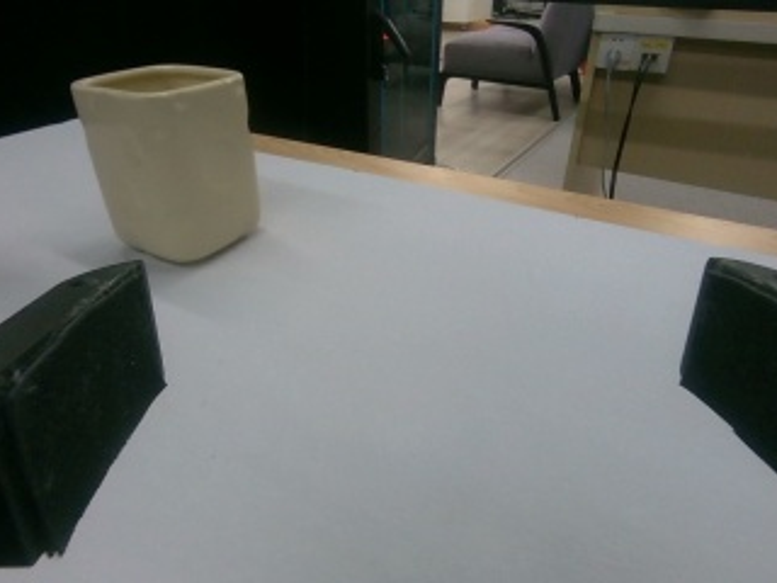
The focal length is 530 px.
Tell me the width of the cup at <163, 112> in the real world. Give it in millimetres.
About 95 millimetres across.
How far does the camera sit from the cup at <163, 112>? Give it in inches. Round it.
Roughly 11 inches.
